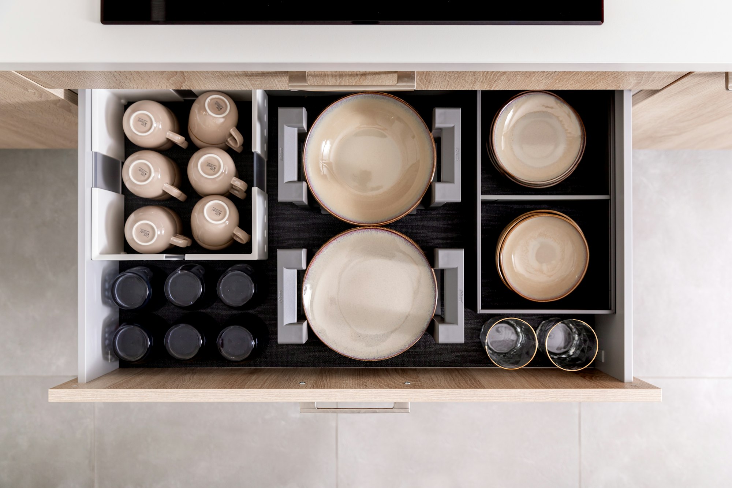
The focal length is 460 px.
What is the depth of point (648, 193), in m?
1.20
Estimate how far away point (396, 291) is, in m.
0.81
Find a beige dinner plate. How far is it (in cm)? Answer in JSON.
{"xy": [369, 293], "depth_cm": 81.3}
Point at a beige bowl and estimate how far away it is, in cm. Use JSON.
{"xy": [369, 159], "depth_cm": 82.0}
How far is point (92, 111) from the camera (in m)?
0.79
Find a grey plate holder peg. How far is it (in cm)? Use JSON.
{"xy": [440, 322], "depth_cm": 80.7}
